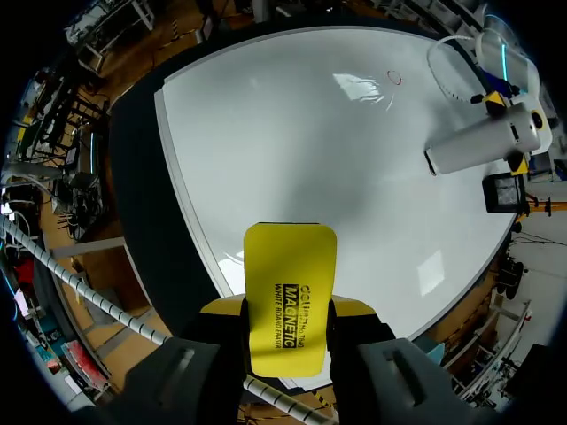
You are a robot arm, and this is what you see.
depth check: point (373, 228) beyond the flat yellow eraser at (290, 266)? yes
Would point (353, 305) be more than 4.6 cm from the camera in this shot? yes
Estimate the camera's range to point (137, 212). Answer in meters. 0.207 m
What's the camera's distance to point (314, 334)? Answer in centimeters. 8.9 cm
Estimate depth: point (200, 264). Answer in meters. 0.211 m
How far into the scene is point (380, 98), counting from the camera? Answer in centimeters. 21.2 cm
